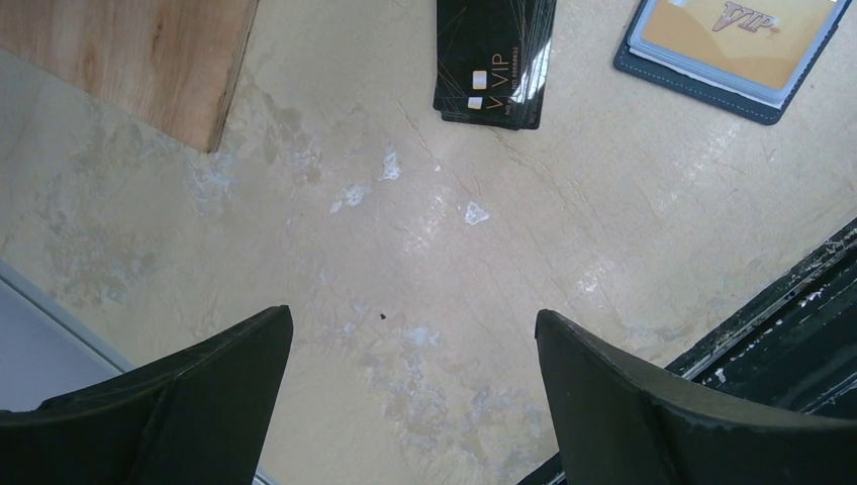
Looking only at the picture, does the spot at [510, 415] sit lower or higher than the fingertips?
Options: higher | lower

lower

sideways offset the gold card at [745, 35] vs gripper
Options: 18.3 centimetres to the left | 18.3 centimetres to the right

18.3 centimetres to the right

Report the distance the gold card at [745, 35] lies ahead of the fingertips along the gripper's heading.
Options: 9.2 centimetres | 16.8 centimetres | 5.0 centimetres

16.8 centimetres

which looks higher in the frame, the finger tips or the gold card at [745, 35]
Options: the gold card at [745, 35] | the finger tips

the gold card at [745, 35]

